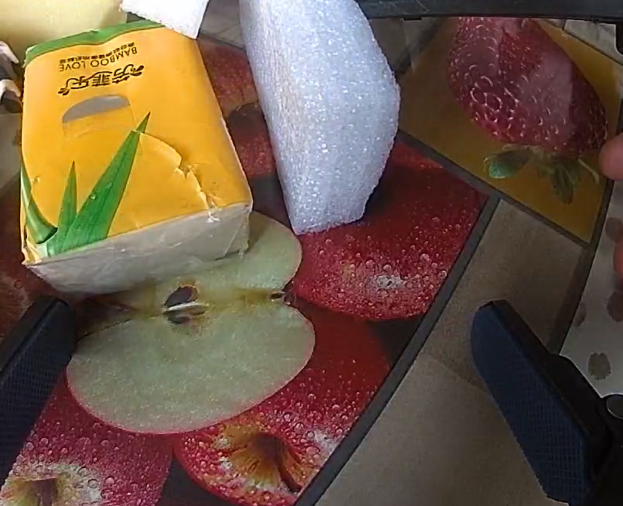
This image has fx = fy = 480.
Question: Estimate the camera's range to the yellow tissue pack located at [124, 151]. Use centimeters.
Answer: 9.7cm.

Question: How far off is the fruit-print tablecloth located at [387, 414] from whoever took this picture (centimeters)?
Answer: 10.6cm.

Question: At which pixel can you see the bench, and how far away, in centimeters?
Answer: Bench not visible.

